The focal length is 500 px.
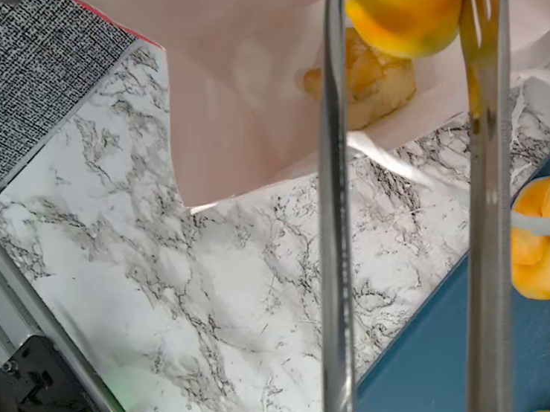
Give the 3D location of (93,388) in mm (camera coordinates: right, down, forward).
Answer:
(-157, 159, 506)

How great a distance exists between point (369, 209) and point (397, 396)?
15.7 cm

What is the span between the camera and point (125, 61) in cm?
62.5

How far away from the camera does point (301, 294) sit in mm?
453

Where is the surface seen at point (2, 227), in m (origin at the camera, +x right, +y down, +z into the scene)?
(-0.265, 0.027, 0.616)

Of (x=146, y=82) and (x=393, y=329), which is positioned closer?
(x=393, y=329)

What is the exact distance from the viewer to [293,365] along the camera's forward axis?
1.428 feet

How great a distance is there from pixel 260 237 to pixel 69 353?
206mm

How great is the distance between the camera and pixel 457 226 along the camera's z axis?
1.357 ft

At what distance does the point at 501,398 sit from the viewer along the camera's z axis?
69 millimetres

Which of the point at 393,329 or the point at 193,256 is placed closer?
the point at 393,329

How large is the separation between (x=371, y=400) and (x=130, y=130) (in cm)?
36.4

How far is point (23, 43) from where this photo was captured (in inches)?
23.83

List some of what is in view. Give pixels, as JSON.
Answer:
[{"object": "tilted paper bag", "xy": [216, 30]}]

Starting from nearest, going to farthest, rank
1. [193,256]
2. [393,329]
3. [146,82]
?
[393,329]
[193,256]
[146,82]

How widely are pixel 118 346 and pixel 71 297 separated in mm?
73

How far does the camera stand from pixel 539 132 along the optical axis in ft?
1.341

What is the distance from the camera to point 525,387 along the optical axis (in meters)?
0.342
